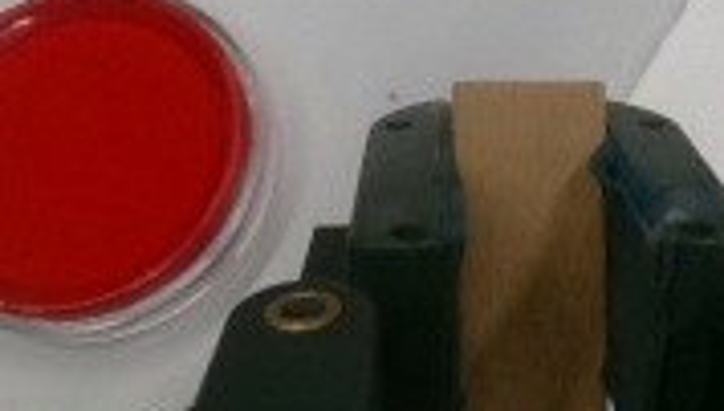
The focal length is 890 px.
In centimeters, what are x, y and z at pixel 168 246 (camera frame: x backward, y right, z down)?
(-18.6, -3.9, 0.8)

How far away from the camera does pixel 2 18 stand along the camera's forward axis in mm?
210

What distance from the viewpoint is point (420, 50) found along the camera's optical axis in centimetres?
20.6

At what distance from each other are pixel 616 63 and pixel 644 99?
11 mm

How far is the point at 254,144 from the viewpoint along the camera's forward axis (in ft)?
0.63

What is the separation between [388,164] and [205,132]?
10.2 cm

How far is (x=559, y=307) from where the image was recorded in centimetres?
10.0

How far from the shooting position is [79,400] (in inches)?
7.61

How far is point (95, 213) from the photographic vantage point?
192 mm

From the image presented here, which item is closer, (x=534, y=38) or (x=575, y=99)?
(x=575, y=99)

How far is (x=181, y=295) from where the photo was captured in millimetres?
192

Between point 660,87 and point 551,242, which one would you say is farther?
point 660,87

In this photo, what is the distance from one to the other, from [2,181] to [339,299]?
0.463 ft

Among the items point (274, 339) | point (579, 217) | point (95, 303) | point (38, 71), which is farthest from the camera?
point (38, 71)

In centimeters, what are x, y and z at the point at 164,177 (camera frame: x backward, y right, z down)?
(-19.2, -4.0, -0.6)

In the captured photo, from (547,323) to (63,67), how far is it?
0.472 feet

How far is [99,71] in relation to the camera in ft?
0.67

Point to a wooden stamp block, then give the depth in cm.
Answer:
(530,254), 10.0 cm
